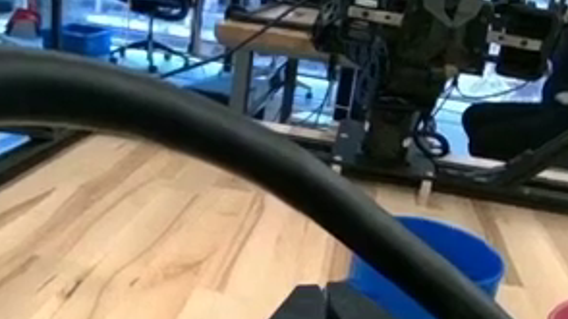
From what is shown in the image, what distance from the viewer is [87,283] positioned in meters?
0.453

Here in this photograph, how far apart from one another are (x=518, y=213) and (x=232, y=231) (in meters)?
0.349

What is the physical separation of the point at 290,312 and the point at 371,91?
654mm

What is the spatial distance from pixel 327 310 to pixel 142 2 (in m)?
4.810

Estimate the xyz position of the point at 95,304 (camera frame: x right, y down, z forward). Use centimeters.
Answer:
(-13.1, 10.1, 42.7)

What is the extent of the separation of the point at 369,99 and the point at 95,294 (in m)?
0.411

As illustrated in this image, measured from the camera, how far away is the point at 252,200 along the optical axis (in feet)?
2.141

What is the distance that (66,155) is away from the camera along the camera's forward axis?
0.705m

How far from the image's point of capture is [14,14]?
489.6 cm

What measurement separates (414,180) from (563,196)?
6.96 inches

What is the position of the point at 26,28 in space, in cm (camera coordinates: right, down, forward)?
(-200.7, -101.6, 489.6)

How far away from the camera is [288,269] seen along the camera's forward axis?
516 mm

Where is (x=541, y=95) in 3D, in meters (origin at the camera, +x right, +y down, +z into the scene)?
(0.864, -0.211, 2.129)

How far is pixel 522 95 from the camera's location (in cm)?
222.8

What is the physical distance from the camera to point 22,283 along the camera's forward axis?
0.441 m

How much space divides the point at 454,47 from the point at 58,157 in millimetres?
434

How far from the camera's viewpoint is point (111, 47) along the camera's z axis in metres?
4.850

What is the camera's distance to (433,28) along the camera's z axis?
21.63 inches
